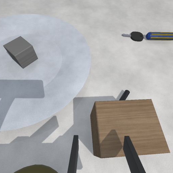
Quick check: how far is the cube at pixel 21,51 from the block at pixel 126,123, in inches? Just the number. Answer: 6.8
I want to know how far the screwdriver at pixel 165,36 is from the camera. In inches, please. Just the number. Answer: 9.7
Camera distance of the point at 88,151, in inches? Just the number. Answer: 5.8
